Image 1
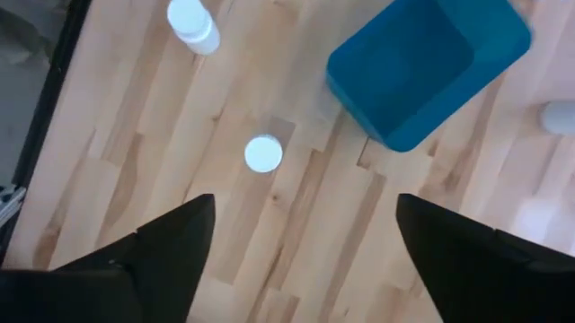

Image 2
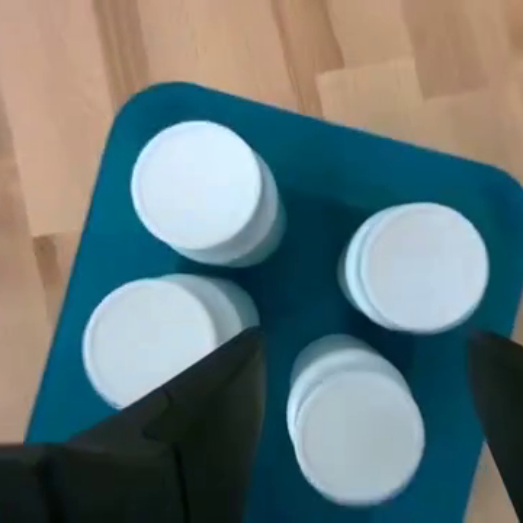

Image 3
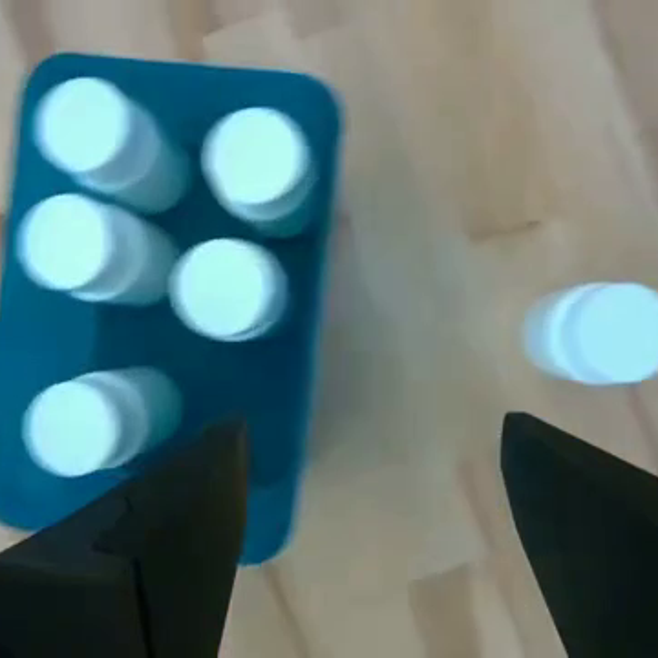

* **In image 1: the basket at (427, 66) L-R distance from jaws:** 15.9 cm to the right
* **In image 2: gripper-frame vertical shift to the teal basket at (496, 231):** 1.5 cm up
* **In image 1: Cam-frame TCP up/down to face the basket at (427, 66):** up
